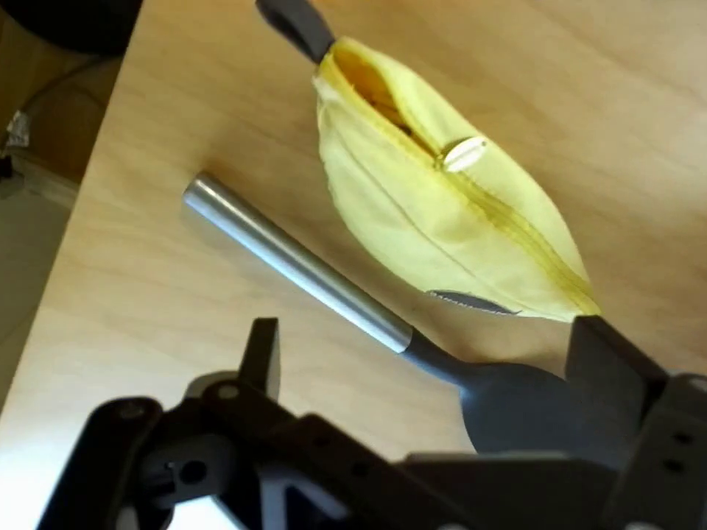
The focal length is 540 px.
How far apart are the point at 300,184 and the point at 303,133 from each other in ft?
0.094

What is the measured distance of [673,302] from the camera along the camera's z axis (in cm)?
35.0

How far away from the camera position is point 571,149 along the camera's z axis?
12.27 inches

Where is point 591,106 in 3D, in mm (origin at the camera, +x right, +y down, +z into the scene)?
(130, -87, 304)

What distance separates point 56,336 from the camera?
34.2 centimetres

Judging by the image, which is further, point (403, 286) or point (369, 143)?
point (403, 286)

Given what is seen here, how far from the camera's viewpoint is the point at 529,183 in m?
0.285

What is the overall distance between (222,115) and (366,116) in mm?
96

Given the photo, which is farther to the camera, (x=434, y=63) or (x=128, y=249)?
(x=128, y=249)

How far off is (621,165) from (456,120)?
0.116 meters

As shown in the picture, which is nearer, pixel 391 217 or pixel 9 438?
pixel 391 217

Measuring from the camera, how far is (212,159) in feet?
0.985

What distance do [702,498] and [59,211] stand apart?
1.202m

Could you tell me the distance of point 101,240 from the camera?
1.038 feet

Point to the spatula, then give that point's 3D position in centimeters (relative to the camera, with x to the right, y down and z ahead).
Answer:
(300, 266), at (-3.0, 0.1, 30.2)

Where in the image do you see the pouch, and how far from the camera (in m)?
[448, 199], 0.268 m

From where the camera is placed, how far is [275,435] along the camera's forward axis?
0.301 feet

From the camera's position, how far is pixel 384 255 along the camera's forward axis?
291mm

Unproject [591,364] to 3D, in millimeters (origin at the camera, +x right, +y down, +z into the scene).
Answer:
(64, 27, 150)
